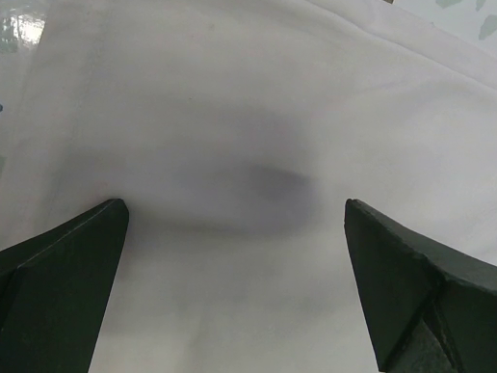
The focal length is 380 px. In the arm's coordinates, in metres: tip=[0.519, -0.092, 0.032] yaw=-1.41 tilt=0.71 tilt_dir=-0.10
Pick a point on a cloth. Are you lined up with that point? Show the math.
Cloth: pixel (217, 86)
Spot straight below the gripper: (227, 196)
Gap right in the picture ≈ -0.005 m
Gap up in the picture ≈ 0.046 m
Picture right, in the arm's axes = (cos(yaw), sin(yaw)) = (cos(-1.41), sin(-1.41)) = (0.160, -0.987)
Picture up, in the arm's axes = (-sin(yaw), cos(yaw)) = (0.987, 0.160)
Move = gap right × picture right + gap up × picture up = -0.005 × (0.160, -0.987) + 0.046 × (0.987, 0.160) = (0.045, 0.012) m
Target = tip + move = (0.519, -0.092) + (0.045, 0.012) = (0.564, -0.080) m
Distance to move = √(0.045² + 0.012²) = 0.047 m
Lined up (within 0.02 m)? 0.047 ≥ 0.02, so no
